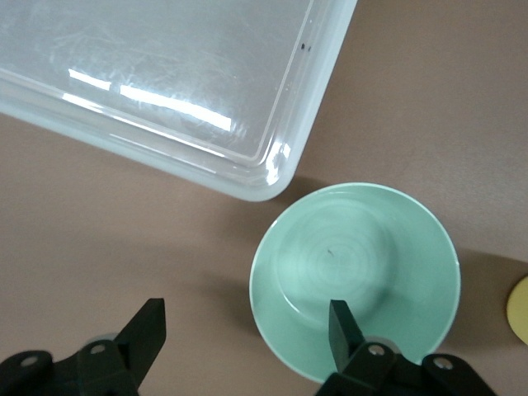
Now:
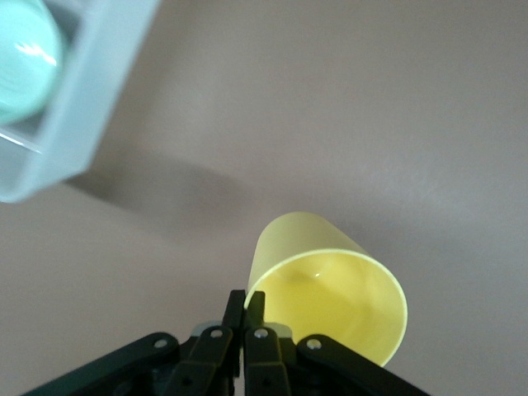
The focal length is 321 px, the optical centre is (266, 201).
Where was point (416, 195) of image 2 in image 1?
out of view
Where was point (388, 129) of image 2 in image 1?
out of view
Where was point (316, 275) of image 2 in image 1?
out of view
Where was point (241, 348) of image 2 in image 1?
on the gripper
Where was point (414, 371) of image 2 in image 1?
out of view
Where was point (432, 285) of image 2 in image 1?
out of view
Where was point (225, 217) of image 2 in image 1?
[465, 213]
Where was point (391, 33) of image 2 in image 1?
out of view
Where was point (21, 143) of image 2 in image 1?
[184, 141]
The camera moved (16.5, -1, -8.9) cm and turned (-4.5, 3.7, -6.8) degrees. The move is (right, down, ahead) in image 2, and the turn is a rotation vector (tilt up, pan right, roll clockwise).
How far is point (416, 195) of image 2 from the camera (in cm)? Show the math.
Same point in image 1: out of view, so can't triangulate
Depth by eye ≈ 33.1 cm
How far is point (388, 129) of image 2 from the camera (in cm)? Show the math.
Same point in image 1: out of view, so can't triangulate
Depth by eye ≈ 31.6 cm
